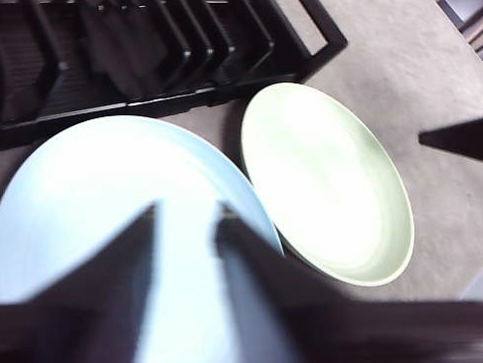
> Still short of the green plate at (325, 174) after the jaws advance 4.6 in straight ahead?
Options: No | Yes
Yes
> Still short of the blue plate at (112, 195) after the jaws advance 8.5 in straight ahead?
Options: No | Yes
No
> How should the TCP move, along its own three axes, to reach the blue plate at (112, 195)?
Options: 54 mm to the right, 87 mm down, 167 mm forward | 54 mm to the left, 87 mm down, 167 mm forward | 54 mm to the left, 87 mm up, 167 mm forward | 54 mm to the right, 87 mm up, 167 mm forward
54 mm to the left, 87 mm down, 167 mm forward
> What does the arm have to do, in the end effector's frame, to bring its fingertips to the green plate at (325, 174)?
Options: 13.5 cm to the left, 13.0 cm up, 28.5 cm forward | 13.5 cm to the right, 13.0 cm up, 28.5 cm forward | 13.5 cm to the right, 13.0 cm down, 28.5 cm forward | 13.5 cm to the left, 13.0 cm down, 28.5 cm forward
13.5 cm to the right, 13.0 cm down, 28.5 cm forward
